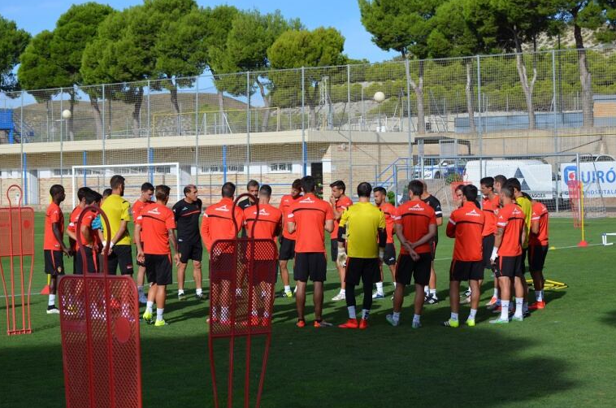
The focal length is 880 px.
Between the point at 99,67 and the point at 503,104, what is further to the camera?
the point at 99,67

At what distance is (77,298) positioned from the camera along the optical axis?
5266mm

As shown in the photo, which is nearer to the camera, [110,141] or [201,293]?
[201,293]

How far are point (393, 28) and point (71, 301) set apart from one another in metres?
51.8

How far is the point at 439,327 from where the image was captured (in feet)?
36.7

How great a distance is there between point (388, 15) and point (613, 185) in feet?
86.2

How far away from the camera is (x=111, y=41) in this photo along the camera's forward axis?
6068 centimetres

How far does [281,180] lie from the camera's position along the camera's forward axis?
40999mm

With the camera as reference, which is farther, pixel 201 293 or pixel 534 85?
pixel 534 85

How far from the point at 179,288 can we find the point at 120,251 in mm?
2065

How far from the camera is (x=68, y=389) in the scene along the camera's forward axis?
17.7 ft

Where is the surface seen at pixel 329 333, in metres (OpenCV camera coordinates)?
(0.27, 1.61, 10.88)

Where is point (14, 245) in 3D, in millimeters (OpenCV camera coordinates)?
(-3870, 541, 11547)

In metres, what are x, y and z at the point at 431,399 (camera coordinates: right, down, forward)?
(1.06, 1.67, 7.48)

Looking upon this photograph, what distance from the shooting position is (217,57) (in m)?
59.1

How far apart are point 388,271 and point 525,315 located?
6.49 metres

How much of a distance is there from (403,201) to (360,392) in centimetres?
2662

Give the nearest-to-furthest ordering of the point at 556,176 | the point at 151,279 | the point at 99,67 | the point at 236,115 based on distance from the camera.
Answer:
1. the point at 151,279
2. the point at 556,176
3. the point at 236,115
4. the point at 99,67

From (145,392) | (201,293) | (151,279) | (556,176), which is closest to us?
(145,392)

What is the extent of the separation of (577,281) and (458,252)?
15.8ft

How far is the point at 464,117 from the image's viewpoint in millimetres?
36622

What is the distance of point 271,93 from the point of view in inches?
1554

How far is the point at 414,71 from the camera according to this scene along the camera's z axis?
1412 inches
